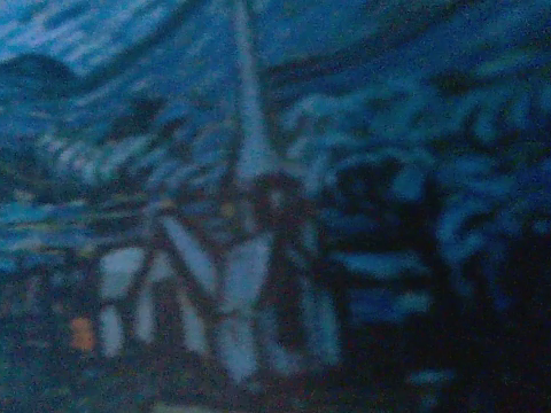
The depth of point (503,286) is 2.5 centimeters.
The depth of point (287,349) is 2.8 centimeters.
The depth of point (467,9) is 2.8 centimeters.
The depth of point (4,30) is 4.0 centimeters.
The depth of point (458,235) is 2.6 centimeters.
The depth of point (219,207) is 3.1 centimeters.
